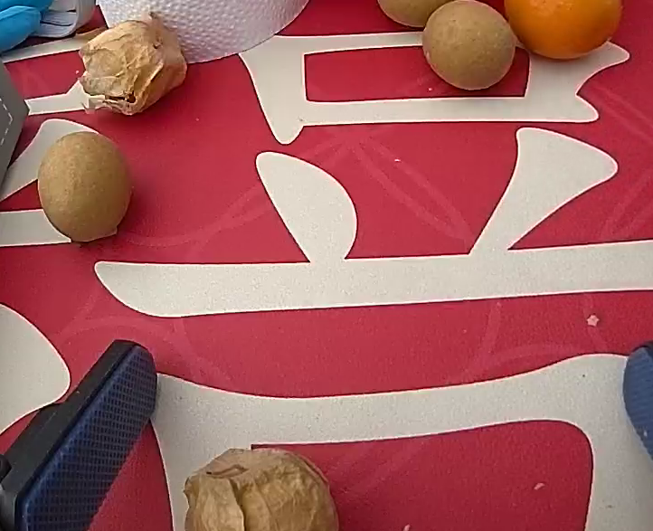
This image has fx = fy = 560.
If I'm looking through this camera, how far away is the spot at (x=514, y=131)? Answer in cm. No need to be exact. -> 14 cm
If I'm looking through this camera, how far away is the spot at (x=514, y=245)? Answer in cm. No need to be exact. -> 13 cm
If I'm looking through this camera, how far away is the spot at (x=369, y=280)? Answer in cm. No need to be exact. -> 13 cm
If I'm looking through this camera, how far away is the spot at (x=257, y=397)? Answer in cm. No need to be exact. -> 12 cm
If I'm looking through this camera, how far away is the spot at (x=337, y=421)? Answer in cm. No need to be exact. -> 11 cm
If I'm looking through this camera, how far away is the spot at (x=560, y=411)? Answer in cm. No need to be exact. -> 11 cm
